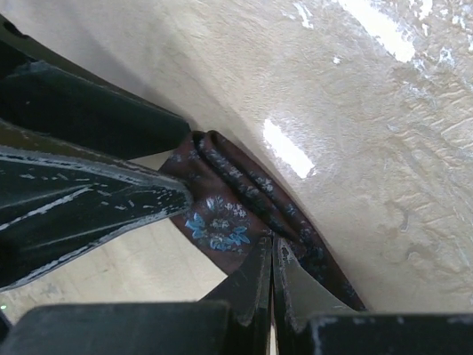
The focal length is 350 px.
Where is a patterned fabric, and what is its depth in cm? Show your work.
Location: (239, 208)
Edges: (226, 272), (295, 204)
Span in the image = √((295 - 226)² + (272 - 204)²) = 97 px
True span ≈ 4.5 cm
Distance = focal length · true span / span in the image = 350 · 4.5 / 97 = 16.2 cm
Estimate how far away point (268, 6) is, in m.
0.150
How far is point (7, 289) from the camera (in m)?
0.128
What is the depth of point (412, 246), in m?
0.146
